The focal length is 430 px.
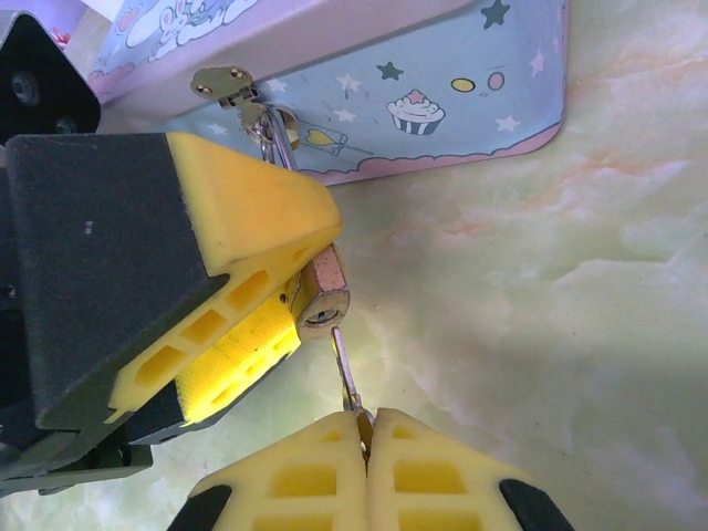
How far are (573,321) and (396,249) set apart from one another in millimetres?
63

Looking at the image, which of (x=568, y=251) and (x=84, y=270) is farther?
(x=568, y=251)

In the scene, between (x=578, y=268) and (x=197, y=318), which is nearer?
(x=197, y=318)

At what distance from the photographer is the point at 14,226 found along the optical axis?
0.080 m

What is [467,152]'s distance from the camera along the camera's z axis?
0.143 metres

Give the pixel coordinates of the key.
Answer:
(346,371)

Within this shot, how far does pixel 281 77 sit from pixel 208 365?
85 millimetres

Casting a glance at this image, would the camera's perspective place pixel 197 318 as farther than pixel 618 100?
No

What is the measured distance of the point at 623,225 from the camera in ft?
0.379

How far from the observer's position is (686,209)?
109mm

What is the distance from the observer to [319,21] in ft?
0.344

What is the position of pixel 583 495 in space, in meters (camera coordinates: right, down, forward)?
(0.053, 0.053, 0.099)

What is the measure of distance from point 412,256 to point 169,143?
3.43 inches

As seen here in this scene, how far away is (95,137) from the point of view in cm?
8.6

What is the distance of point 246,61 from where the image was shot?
12.2 centimetres

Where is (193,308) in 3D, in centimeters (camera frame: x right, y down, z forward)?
(-3.0, 0.8, 7.9)

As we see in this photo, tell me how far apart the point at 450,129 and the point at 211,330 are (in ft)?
0.307

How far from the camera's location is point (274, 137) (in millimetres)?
136
